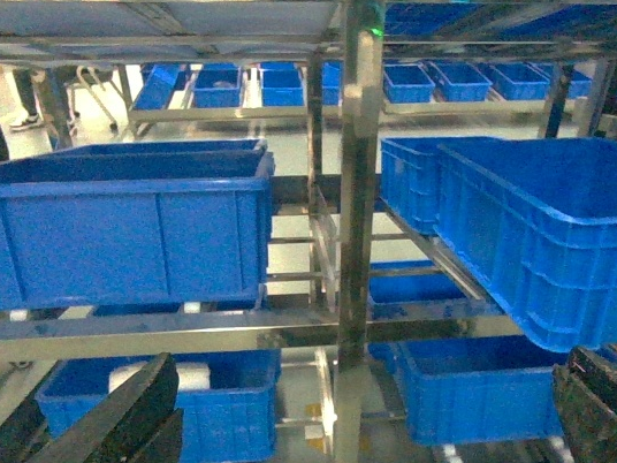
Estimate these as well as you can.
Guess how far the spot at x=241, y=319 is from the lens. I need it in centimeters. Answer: 62.3 centimeters.
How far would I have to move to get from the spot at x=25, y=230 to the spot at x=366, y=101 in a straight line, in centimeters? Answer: ~45.6 centimeters
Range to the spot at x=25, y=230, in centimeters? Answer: Its depth is about 60.7 centimeters.
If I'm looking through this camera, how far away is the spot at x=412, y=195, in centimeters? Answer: I'd estimate 97.4 centimeters.
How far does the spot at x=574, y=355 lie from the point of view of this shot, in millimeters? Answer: About 91 millimeters from the camera.
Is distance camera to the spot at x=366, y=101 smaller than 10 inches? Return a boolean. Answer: false
